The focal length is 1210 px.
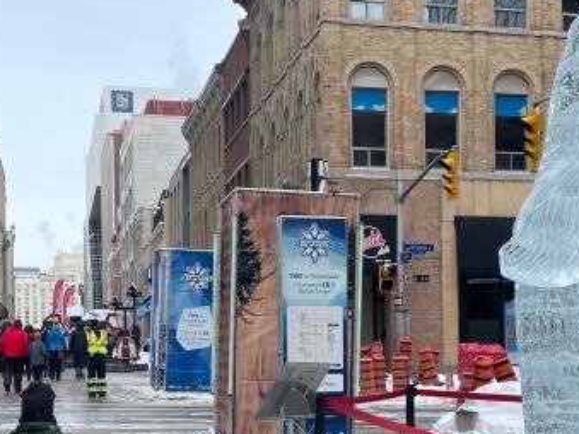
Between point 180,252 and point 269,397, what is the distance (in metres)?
17.1

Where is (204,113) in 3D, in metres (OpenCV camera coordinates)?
(-4.36, -5.29, 62.63)

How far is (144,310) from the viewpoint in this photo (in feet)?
199

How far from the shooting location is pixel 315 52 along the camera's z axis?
3659 centimetres

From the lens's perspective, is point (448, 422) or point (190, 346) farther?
point (190, 346)

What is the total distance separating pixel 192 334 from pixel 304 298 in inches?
476

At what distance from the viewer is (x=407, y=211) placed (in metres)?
35.8

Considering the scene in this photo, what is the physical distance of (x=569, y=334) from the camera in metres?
6.35

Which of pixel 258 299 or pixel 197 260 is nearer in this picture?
pixel 258 299

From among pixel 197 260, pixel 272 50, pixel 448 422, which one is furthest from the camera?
pixel 272 50

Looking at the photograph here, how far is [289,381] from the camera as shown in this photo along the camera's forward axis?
853 centimetres

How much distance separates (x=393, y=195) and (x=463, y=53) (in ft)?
15.7

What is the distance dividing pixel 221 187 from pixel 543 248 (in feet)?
167

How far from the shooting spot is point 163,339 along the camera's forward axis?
2707 centimetres

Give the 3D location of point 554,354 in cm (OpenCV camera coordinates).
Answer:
(142, 74, 643)

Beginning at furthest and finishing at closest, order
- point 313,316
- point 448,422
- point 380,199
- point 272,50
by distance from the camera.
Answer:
point 272,50 → point 380,199 → point 448,422 → point 313,316

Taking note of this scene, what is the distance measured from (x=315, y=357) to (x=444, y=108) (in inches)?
929

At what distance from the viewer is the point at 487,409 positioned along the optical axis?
16175 mm

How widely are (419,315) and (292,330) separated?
2244cm

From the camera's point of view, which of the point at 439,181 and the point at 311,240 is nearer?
the point at 311,240

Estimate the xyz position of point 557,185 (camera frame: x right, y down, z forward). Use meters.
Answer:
(1.45, -0.17, 6.50)

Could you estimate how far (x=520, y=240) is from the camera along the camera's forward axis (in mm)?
6511

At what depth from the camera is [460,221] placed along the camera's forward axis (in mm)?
36138
